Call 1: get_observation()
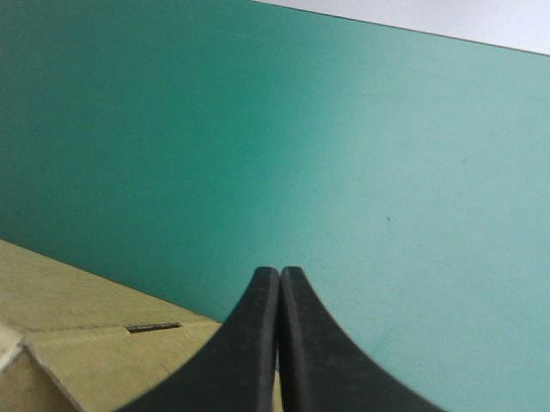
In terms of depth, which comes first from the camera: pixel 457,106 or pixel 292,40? Pixel 457,106
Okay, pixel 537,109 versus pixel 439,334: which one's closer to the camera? Pixel 439,334
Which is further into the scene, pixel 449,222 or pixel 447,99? Pixel 447,99
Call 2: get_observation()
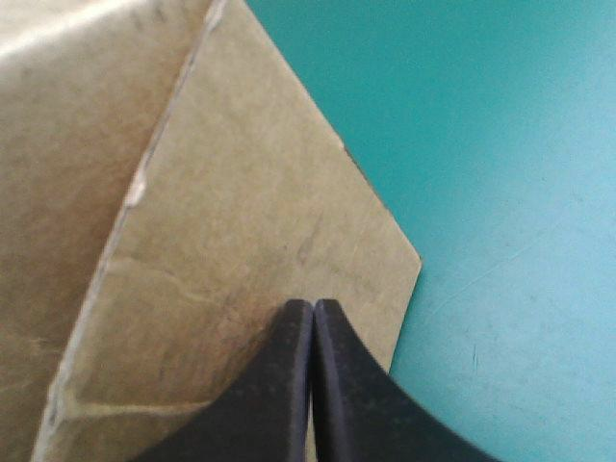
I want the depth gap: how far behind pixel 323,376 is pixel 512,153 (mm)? 165 mm
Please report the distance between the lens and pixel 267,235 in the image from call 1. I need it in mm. 373 mm
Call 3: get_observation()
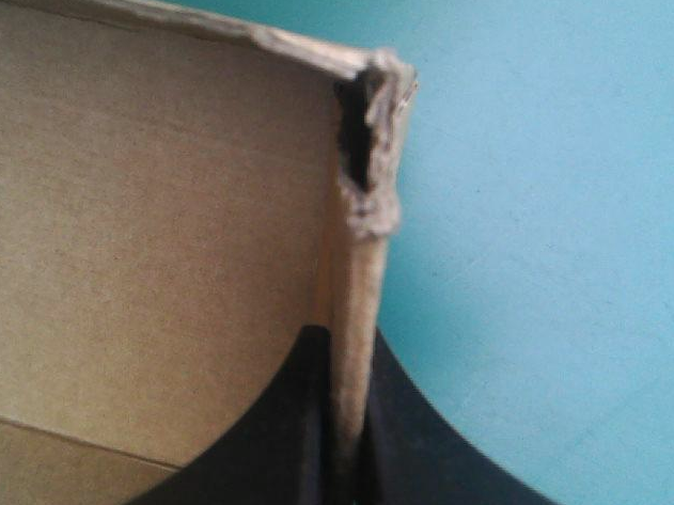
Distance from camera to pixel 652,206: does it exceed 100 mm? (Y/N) Y
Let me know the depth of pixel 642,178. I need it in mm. 214 mm
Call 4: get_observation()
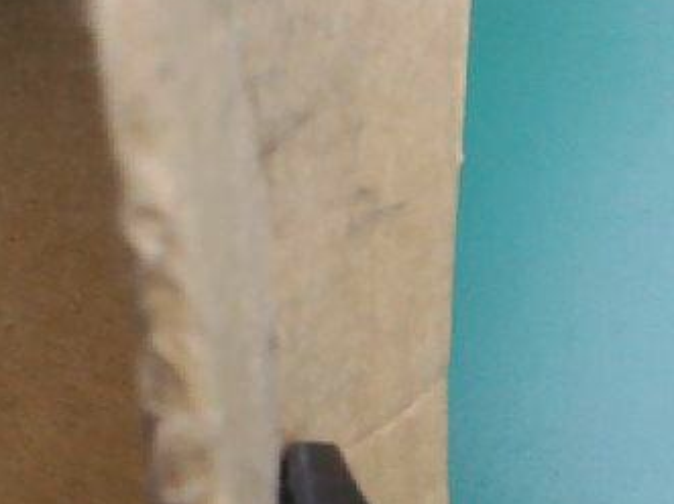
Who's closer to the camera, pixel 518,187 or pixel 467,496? Pixel 467,496
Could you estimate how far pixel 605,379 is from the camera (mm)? 377 mm
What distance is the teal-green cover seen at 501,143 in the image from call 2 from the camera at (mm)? 258 mm
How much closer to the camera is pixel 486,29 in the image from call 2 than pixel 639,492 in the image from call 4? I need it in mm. 64 mm
